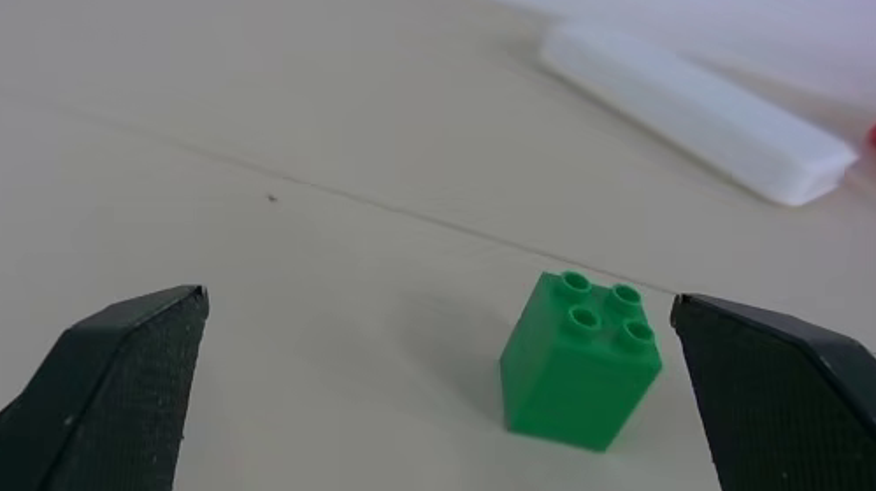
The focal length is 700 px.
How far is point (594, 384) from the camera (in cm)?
18.1
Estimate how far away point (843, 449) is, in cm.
6.6
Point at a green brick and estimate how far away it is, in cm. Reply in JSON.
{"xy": [580, 360], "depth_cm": 17.7}
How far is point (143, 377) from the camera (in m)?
0.076
